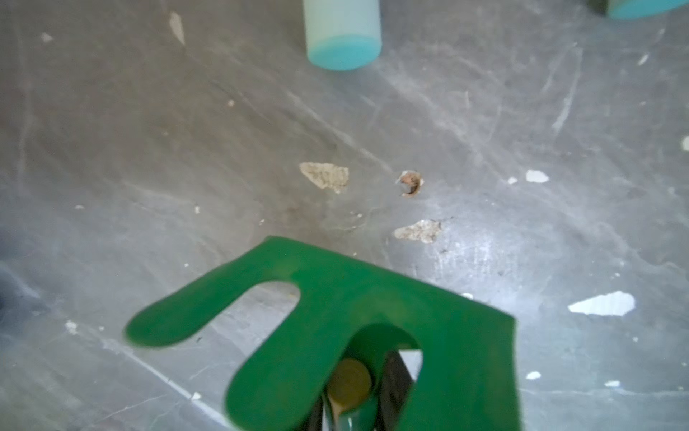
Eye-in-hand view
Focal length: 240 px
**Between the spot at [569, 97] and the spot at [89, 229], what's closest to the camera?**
The spot at [569, 97] is closest.

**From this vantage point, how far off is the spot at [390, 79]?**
3.7 inches.

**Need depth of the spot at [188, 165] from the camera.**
Roughly 4.4 inches from the viewpoint.

